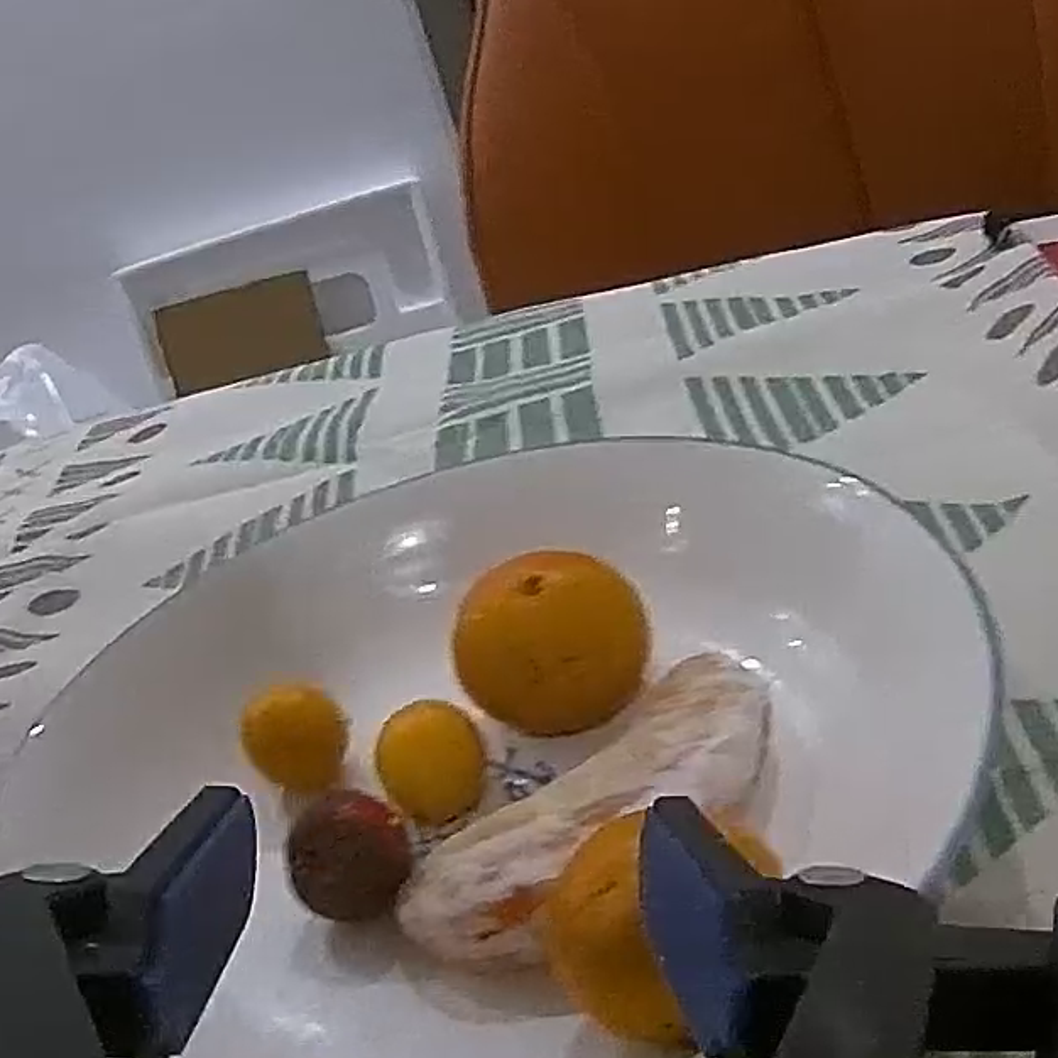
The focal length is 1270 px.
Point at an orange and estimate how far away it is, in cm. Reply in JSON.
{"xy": [550, 639], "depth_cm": 25.9}
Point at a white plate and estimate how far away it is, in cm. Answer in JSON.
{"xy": [342, 1052], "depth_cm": 21.0}
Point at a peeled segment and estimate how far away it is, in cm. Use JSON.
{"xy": [700, 730], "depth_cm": 23.2}
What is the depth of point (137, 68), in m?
1.654
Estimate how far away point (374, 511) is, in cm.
32.2
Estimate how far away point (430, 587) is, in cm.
31.3
